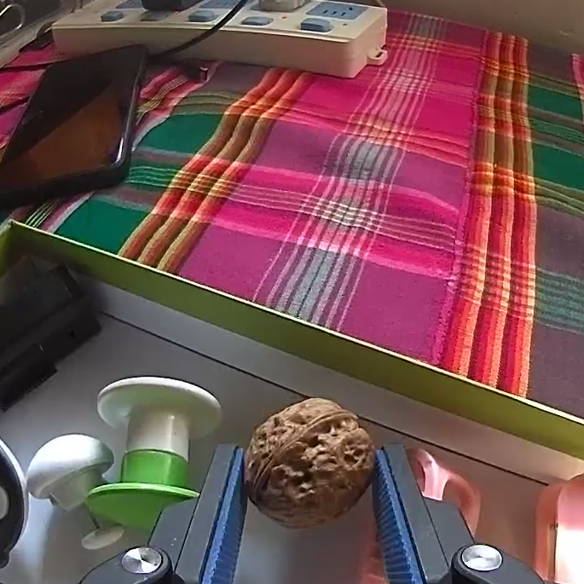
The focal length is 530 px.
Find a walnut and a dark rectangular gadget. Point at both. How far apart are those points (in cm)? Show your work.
Walnut: at (309, 458), depth ≈ 10.8 cm
Dark rectangular gadget: at (73, 135), depth ≈ 24.4 cm
Offset in the image plane ≈ 17.7 cm
Depth offset = 24.4 - 10.8 = 13.6 cm
Straight-line distance = √(offset in the image plane² + depth offset²) = √(17.7² + 13.6²) = 22.3 cm
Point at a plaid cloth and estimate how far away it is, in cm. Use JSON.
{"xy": [489, 208], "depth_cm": 21.3}
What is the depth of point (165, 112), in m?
0.270
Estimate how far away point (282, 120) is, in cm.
25.0
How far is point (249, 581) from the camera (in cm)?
12.6
